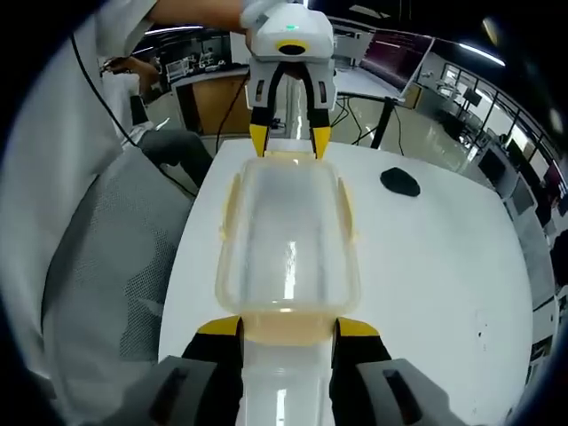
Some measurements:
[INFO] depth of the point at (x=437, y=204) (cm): 34.9
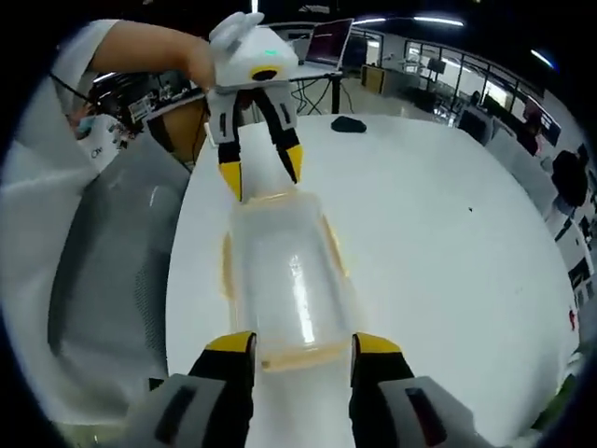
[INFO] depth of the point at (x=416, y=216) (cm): 30.3
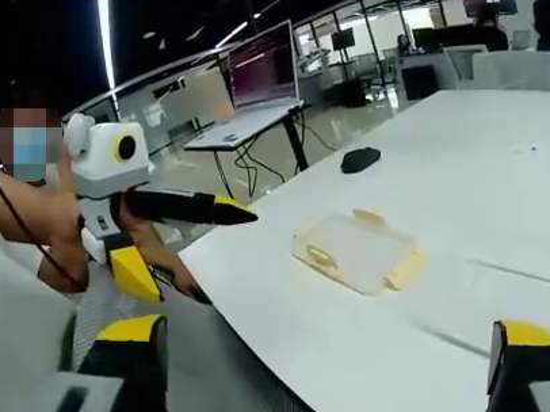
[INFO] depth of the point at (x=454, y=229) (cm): 33.3
